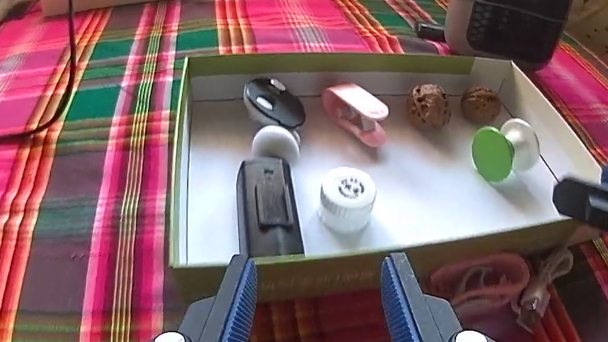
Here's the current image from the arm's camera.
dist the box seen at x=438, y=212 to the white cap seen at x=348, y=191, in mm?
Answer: 57 mm
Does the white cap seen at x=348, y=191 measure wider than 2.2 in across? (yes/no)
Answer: no
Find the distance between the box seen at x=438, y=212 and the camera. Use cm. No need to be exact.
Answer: 21 cm
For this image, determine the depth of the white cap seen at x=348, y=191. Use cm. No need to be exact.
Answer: 19 cm
